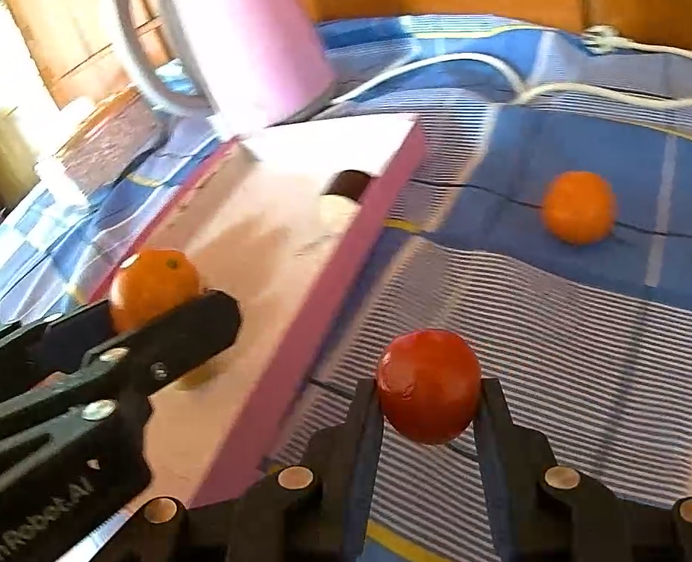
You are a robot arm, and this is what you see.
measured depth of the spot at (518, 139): 11 in
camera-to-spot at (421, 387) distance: 4 in
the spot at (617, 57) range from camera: 13 in
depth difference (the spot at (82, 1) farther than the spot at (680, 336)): 25 in
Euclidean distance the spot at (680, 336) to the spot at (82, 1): 48 in
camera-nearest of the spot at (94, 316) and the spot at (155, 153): the spot at (94, 316)
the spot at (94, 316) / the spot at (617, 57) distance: 17 in
